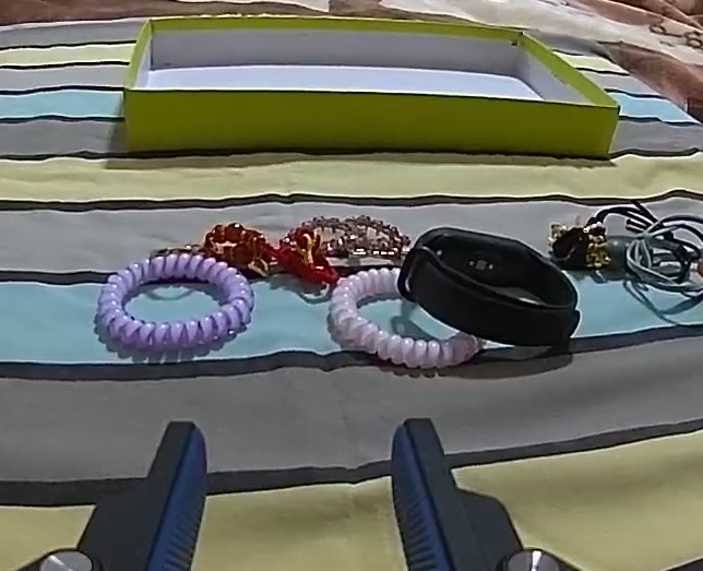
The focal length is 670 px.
Q1. distance from camera to pixel x=161, y=494 (inches)?
A1. ~3.7 inches.

Q2. Quick one: pixel x=32, y=174 nearer the lens than pixel x=668, y=42? Yes or no?
A2. Yes.

Q3. I'd like to know the distance between pixel x=161, y=494 and pixel x=32, y=174. In inches, please.
A3. ~10.1 inches.

Q4. Tell me if pixel x=331, y=157 is beyond 5 inches from the camera. Yes or no?
A4. Yes.

Q5. Depth of pixel x=333, y=155 from the viewer (inches)?
A5. ~13.5 inches.

Q6. Pixel x=320, y=490 closer than 3 inches to the lens? Yes or no?
A6. No.

